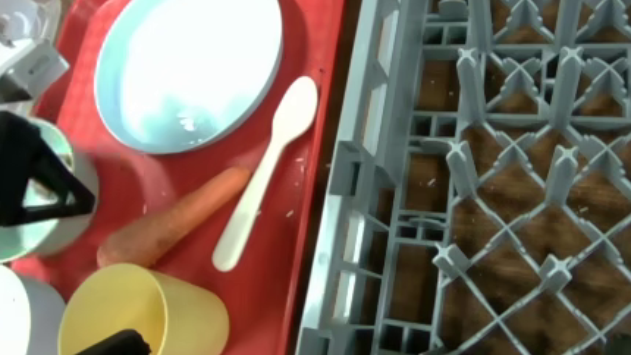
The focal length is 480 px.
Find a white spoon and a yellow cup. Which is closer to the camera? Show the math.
White spoon: at (295, 113), depth ≈ 36.5 cm
Yellow cup: at (129, 298), depth ≈ 30.4 cm
Depths: 30.4 < 36.5
Answer: yellow cup
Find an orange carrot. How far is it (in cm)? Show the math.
Position in the image: (146, 239)
Endpoints: (103, 266), (246, 184)
Size in pixels = √((246 − 103)² + (266 − 184)²) = 165 px
True size ≈ 11.9 cm
Depth = focal length × true size / size in pixels = 480 × 11.9 / 165 = 34.6 cm
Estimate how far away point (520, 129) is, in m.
0.32
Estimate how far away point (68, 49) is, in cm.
46.7
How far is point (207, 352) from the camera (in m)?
0.31
